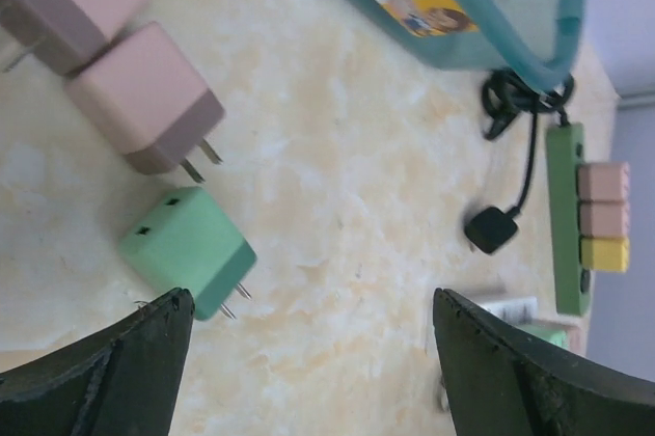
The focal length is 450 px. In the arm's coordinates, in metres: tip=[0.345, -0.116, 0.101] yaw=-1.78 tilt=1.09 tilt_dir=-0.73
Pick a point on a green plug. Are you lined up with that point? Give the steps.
Green plug: pixel (187, 250)
Where the gripper would land if lowered straight down: (217, 287)
Error right in the picture ≈ -0.015 m
Error up in the picture ≈ 0.016 m
Picture right, in the arm's axes = (cos(yaw), sin(yaw)) = (cos(-1.78), sin(-1.78)) = (-0.208, -0.978)
Picture up, in the arm's axes = (-sin(yaw), cos(yaw)) = (0.978, -0.208)
Move = error right × picture right + error up × picture up = -0.015 × (-0.208, -0.978) + 0.016 × (0.978, -0.208) = (0.019, 0.011) m
Target = tip + move = (0.345, -0.116) + (0.019, 0.011) = (0.364, -0.105) m
Length of the move = √(0.019² + 0.011²) = 0.022 m
Lined up (within 0.02 m)? 0.022 ≥ 0.02, so no
